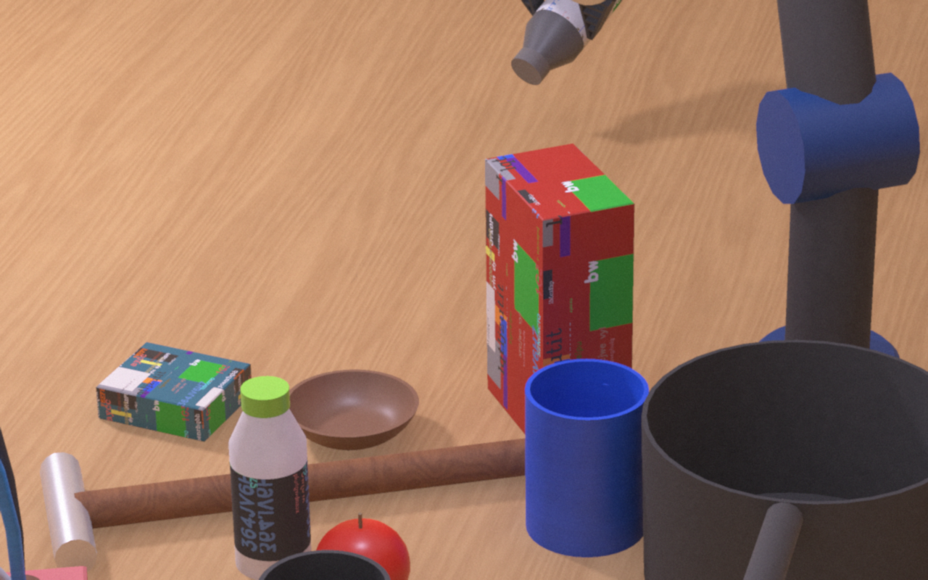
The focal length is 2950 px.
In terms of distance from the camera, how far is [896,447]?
189.3cm

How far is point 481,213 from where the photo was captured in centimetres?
232.5

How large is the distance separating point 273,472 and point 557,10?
0.711 meters

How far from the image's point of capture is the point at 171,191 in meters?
2.367

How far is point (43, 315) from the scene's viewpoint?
2182 mm

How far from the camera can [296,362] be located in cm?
211.4

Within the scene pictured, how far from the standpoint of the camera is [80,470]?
77.02 inches

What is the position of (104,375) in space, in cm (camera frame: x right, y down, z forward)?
(-25.5, 6.1, 210.0)

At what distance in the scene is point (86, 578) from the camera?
5.614 feet

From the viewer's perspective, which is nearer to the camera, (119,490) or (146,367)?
(119,490)

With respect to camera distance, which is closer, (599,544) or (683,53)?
(599,544)

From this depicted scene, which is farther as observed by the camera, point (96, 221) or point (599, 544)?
point (96, 221)

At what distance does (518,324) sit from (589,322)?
2.26 inches

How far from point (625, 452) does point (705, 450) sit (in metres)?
0.076

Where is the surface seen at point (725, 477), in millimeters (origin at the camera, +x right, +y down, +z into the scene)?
(170, 122, 1925)

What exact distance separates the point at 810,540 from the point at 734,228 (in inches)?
23.59

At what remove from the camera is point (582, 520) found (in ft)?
6.131

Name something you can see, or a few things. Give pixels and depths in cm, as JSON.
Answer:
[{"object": "mug", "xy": [584, 457], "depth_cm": 184.7}, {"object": "bowl", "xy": [352, 408], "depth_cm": 204.4}]
